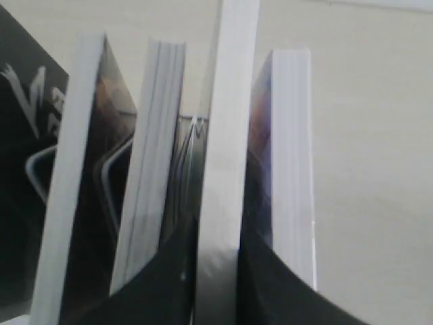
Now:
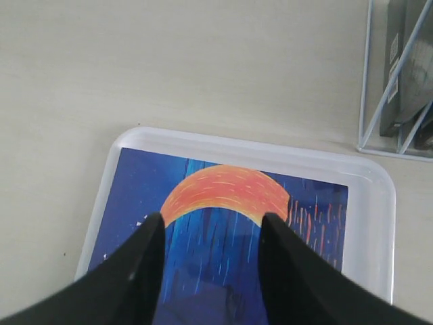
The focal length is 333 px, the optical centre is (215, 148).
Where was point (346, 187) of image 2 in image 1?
out of view
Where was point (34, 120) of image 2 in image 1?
out of view
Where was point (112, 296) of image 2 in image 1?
on the gripper
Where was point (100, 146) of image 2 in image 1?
out of view
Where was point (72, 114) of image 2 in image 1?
out of view
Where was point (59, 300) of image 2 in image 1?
on the gripper
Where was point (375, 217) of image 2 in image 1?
out of view
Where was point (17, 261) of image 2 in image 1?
out of view
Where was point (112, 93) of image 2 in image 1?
out of view
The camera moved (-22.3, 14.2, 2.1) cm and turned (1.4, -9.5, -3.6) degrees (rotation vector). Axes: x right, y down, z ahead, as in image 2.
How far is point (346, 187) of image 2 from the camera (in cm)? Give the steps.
Same point in image 1: out of view, so can't triangulate
Estimated depth ≈ 29.5 cm
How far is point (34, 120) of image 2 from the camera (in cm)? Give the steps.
Same point in image 1: out of view, so can't triangulate
Estimated depth ≈ 35.5 cm
